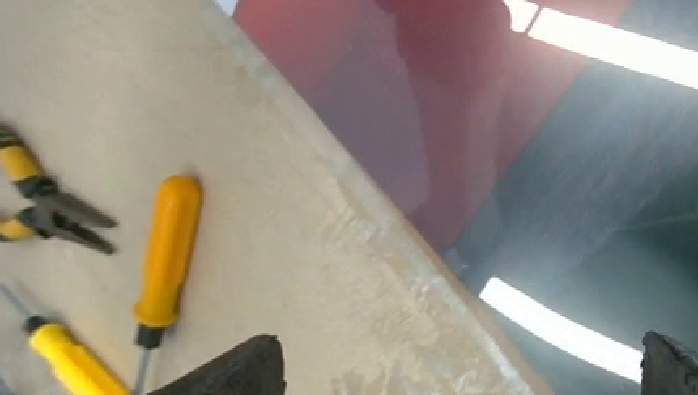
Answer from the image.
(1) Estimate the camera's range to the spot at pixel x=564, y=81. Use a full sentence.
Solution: Along the camera's viewing axis, the spot at pixel x=564, y=81 is 18.6cm out.
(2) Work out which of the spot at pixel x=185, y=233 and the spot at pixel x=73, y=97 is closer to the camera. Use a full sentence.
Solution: Of the spot at pixel x=185, y=233 and the spot at pixel x=73, y=97, the shallower in depth is the spot at pixel x=185, y=233.
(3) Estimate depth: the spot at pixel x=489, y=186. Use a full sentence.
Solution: The spot at pixel x=489, y=186 lies at roughly 20.8cm from the camera.
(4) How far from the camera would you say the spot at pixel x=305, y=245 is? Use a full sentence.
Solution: The spot at pixel x=305, y=245 lies at roughly 27.8cm from the camera.
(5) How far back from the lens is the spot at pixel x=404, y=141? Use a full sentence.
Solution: From where the picture was taken, the spot at pixel x=404, y=141 is about 23.2cm away.
